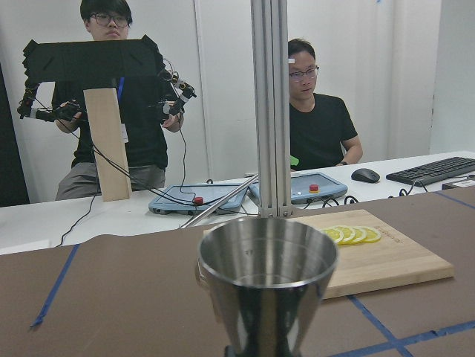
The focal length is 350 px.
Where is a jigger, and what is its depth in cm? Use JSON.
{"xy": [266, 268], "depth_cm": 14.2}
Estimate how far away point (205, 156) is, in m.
2.639
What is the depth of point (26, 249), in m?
0.888
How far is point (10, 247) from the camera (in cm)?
92.0
